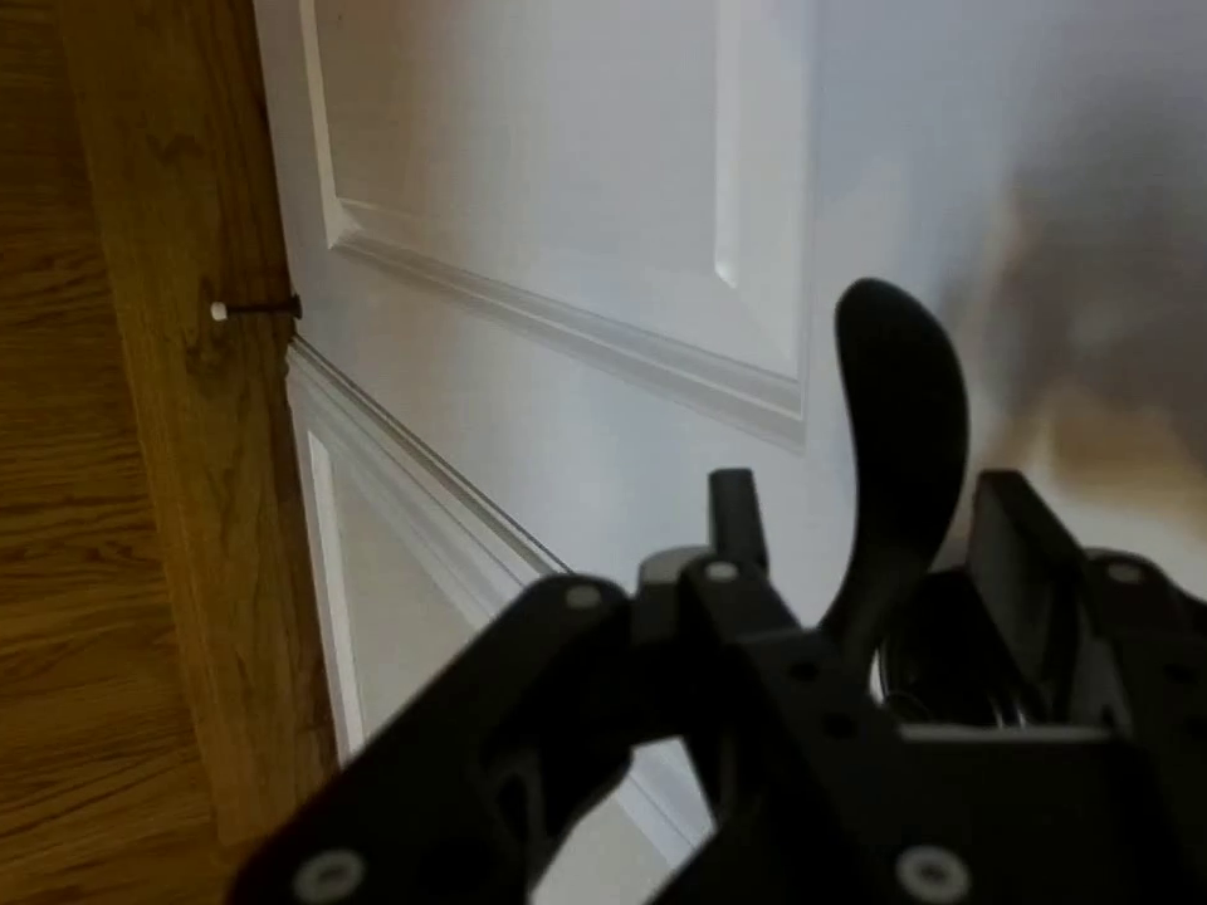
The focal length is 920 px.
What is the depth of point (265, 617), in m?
1.156
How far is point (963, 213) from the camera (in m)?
0.209
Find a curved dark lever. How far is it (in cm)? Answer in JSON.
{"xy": [898, 360], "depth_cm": 15.5}
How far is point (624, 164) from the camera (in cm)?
34.4
